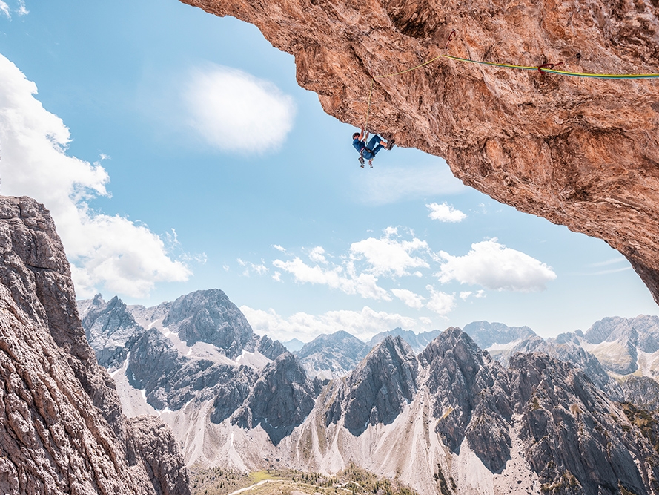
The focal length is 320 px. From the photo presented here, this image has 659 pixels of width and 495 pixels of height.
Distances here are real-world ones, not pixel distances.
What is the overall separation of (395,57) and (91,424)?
31895 millimetres

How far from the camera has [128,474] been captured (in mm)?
26186

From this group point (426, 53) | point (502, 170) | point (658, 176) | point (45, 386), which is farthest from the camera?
point (45, 386)

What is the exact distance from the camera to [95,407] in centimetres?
2985

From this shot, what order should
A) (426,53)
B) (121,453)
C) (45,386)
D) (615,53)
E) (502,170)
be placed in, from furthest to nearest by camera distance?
(121,453), (45,386), (502,170), (426,53), (615,53)

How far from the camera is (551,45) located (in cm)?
866

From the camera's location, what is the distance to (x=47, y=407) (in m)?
21.0

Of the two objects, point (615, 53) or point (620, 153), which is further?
point (620, 153)

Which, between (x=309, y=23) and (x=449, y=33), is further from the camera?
(x=309, y=23)

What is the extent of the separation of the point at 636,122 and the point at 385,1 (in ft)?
28.7

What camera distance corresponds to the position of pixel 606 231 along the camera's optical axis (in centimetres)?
1491

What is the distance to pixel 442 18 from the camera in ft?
34.8

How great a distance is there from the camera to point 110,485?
22443 mm

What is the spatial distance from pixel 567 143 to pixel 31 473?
31.1 meters

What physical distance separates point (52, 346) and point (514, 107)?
37347mm

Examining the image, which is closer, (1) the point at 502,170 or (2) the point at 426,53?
(2) the point at 426,53

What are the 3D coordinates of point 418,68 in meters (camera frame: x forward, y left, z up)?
(13.27, -3.78, 7.52)

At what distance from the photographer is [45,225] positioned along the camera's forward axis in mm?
39105

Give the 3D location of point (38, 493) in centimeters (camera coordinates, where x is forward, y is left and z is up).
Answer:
(1775, 1593, -1345)

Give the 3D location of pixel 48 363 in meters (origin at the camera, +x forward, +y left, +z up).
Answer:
(24.29, 21.04, -8.68)

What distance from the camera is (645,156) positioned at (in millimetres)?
10006

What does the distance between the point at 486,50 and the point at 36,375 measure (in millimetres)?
30699

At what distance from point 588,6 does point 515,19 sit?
1.83m
